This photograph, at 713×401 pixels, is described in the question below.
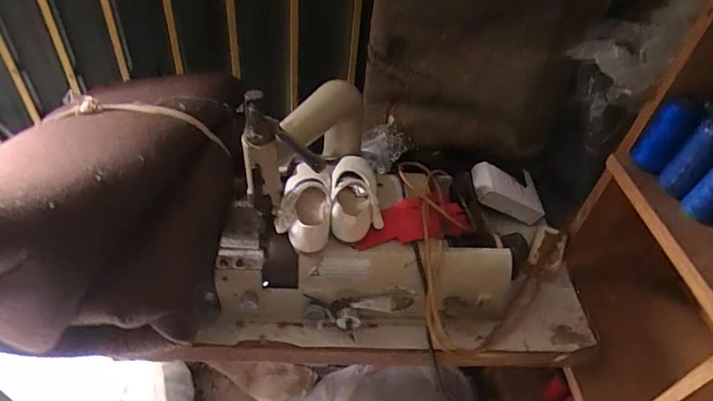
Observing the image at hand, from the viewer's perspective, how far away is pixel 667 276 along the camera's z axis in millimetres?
820

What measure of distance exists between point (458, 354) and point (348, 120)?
418mm

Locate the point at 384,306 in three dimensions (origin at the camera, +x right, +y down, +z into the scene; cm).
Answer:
(4.3, 16.5, 68.9)

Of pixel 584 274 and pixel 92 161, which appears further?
pixel 584 274

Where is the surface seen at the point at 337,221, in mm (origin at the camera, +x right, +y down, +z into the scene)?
(-28, 31, 646)

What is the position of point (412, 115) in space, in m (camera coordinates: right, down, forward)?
(0.113, -0.172, 0.887)

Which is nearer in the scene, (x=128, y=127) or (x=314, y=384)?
(x=128, y=127)

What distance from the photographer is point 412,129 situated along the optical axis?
928 mm

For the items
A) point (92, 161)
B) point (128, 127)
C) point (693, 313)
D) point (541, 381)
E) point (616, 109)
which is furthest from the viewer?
point (541, 381)

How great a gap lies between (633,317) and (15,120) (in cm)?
141.5

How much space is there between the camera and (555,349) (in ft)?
2.332

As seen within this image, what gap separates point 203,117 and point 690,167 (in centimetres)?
70.9

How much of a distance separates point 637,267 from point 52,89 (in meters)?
1.273

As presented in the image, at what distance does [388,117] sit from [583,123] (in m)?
0.369

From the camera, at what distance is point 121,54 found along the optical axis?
0.928 meters

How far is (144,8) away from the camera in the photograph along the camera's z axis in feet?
2.834

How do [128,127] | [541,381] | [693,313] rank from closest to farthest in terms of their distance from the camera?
[128,127] → [693,313] → [541,381]

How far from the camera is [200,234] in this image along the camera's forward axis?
2.055ft

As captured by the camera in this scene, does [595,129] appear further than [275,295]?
Yes

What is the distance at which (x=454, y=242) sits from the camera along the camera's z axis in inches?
27.04

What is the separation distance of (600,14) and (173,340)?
935 mm

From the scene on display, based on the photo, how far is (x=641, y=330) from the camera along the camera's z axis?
885mm

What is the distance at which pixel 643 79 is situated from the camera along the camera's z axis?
639mm
